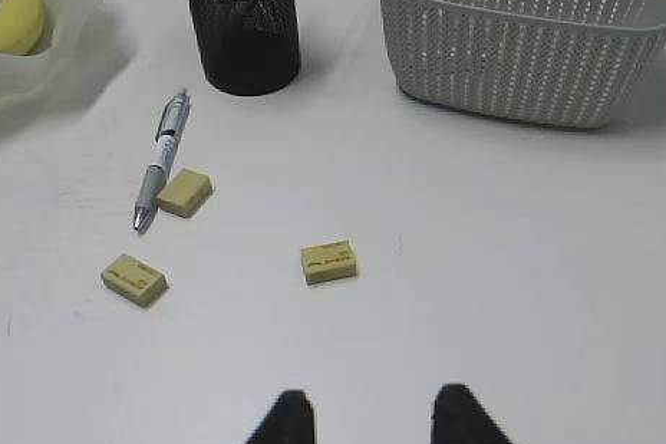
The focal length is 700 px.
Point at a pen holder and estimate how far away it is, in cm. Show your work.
Position in the image: (244, 19)
Edge pixels: (197, 40), (297, 29)
Apparent size = √((297 − 197)² + (40 − 29)²) = 101 px
Actual size ≈ 7.3 cm
Distance from the camera = focal length × actual size ÷ apparent size = 700 × 7.3 ÷ 101 = 50.6 cm
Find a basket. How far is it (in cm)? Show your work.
Position in the image: (554, 52)
Edge pixels: (388, 53), (656, 53)
Apparent size = 656 − 388 = 268 px
Actual size ≈ 18.1 cm
Distance from the camera = focal length × actual size ÷ apparent size = 700 × 18.1 ÷ 268 = 47.3 cm
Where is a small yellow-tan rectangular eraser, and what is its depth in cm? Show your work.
Position in the image: (129, 278)
Edge pixels: (109, 266), (160, 294)
Apparent size = √((160 − 109)² + (294 − 266)²) = 58 px
Actual size ≈ 3.4 cm
Distance from the camera = focal length × actual size ÷ apparent size = 700 × 3.4 ÷ 58 = 41.0 cm
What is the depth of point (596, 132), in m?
0.52
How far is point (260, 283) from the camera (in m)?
0.43
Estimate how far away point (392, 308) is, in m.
0.41
